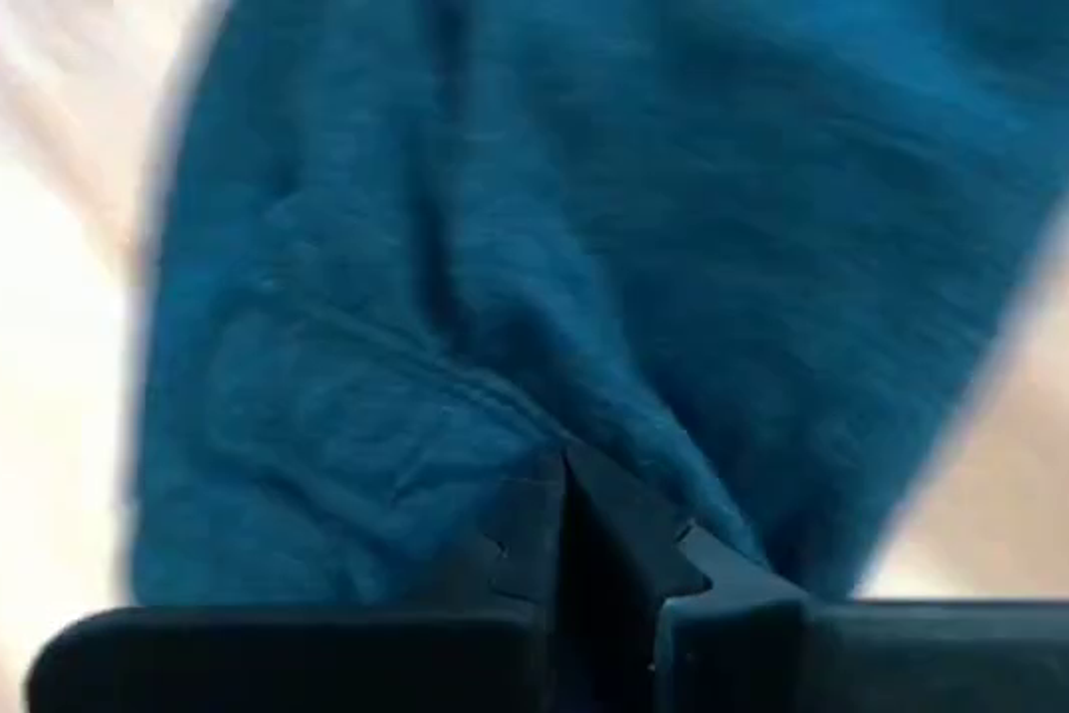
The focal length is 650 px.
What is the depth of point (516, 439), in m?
0.122
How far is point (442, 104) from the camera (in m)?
0.137
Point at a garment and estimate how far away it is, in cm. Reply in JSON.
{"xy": [636, 228], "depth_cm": 12.2}
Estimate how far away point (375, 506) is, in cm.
13.3
